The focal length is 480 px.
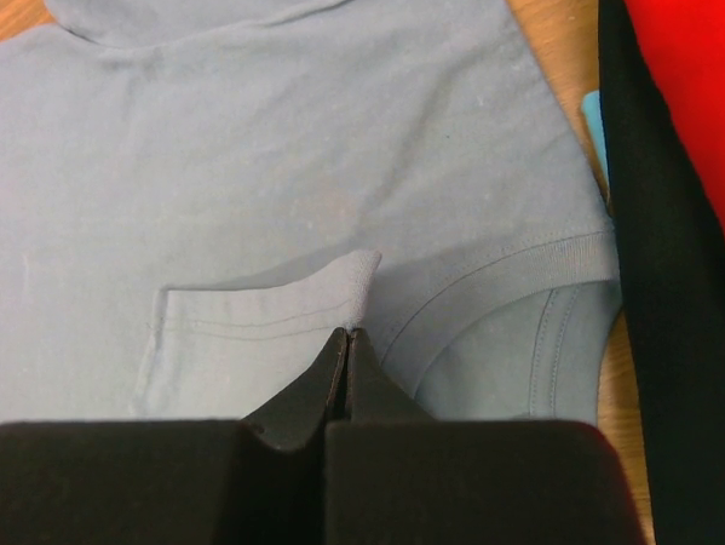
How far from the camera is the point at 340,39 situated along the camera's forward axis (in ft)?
0.778

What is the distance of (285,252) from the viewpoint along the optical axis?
252mm

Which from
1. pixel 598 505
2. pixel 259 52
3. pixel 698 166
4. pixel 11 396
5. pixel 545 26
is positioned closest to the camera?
pixel 598 505

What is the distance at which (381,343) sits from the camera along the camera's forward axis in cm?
23.5

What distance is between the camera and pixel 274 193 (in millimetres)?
253

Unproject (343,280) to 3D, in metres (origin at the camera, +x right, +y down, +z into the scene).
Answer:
(-0.009, 0.004, 0.234)

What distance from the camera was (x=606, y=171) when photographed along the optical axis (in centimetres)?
19.5

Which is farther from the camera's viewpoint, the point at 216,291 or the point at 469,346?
the point at 216,291

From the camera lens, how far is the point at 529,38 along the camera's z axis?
209mm

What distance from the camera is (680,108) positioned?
0.142 m

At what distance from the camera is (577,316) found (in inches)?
8.09

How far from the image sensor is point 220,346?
267 millimetres

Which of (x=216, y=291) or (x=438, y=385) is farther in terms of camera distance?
(x=216, y=291)

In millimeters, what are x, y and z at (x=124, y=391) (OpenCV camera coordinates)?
(-147, 74, 292)

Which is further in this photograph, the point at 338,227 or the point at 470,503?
the point at 338,227

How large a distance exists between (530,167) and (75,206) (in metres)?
0.271

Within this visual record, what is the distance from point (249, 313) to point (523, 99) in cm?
17.2

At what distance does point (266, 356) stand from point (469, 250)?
12.0 centimetres

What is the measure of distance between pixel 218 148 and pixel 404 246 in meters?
0.119

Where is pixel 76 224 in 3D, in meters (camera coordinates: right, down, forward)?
(-0.180, -0.030, 0.300)

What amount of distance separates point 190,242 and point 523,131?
18.6cm

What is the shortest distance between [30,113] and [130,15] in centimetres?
9.7

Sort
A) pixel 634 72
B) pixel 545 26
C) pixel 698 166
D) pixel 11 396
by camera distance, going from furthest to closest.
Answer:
pixel 11 396 → pixel 545 26 → pixel 634 72 → pixel 698 166
